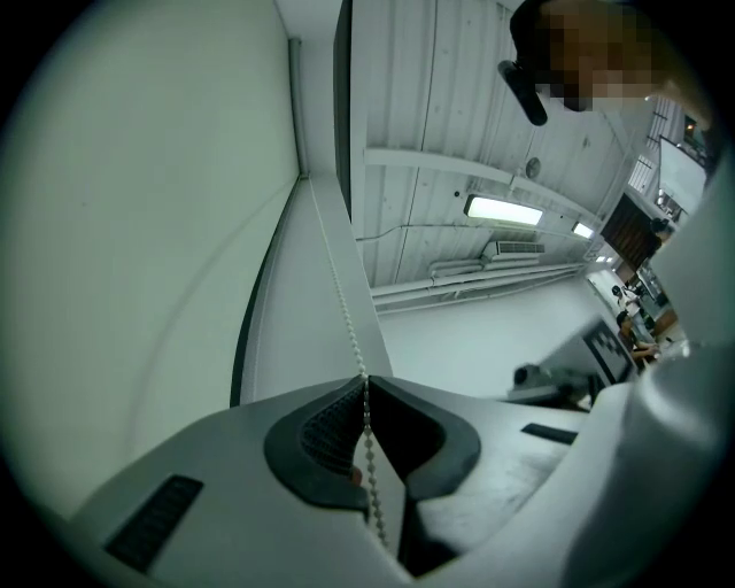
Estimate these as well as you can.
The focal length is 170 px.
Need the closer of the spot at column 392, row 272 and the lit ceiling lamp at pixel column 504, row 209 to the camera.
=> The lit ceiling lamp at pixel column 504, row 209 is closer to the camera.
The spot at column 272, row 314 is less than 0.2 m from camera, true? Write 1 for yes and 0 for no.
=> 0
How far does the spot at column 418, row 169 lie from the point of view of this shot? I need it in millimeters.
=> Maybe 1269 mm.
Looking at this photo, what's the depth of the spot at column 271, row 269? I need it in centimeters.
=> 36.9 cm or so.
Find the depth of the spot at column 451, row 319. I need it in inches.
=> The depth is 86.7 in.
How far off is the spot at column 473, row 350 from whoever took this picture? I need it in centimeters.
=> 192.2 cm or so.
